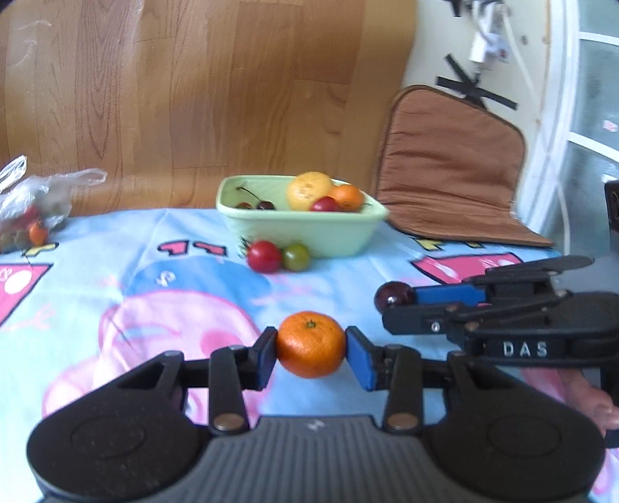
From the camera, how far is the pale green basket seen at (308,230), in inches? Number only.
11
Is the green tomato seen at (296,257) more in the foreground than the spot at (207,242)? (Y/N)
Y
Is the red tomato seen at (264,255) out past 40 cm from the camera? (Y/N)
N
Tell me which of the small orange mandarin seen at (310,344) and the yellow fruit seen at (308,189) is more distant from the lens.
yellow fruit
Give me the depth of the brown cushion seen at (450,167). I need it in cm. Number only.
49
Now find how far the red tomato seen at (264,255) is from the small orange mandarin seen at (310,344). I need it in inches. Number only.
5
